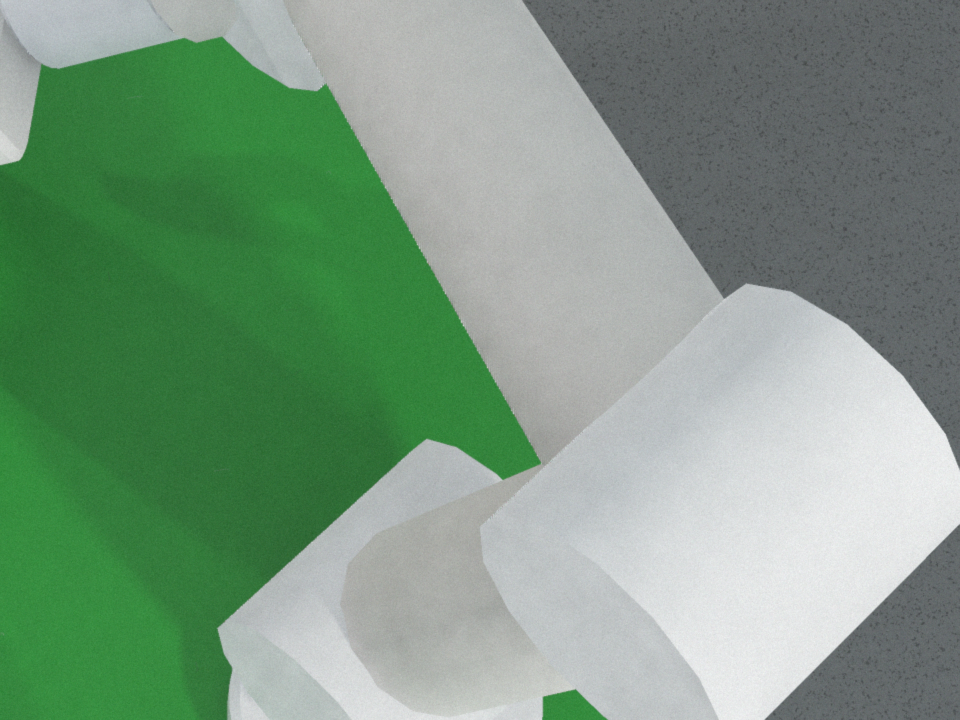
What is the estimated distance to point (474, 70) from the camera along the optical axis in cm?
112.4

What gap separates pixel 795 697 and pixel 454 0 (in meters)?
1.18

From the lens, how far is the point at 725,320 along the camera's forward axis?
3.241ft

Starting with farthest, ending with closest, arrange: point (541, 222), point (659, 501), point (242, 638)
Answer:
point (242, 638), point (541, 222), point (659, 501)

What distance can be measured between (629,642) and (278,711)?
14.25 inches

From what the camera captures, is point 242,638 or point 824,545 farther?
point 242,638

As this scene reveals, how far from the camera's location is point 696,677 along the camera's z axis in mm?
936

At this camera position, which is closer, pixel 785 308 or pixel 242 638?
pixel 785 308

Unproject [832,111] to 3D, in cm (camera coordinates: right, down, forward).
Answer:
(25.2, -17.7, 243.6)

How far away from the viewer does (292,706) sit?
1.27m

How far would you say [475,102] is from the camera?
1110 millimetres

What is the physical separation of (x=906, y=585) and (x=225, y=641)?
1090 mm

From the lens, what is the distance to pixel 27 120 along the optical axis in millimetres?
1312

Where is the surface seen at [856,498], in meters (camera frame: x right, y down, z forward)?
(0.106, 0.039, 0.957)

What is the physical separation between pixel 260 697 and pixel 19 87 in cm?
25.2

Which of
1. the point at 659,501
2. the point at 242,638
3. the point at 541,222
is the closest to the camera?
the point at 659,501

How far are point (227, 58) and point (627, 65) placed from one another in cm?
95.1

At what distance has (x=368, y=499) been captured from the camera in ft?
4.19

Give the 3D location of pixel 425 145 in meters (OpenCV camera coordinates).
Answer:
(-0.018, -0.070, 1.115)

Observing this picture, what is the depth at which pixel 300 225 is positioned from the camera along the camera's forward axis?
1.48 metres

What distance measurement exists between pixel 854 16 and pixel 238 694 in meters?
1.23

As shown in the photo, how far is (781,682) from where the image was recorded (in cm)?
96.2
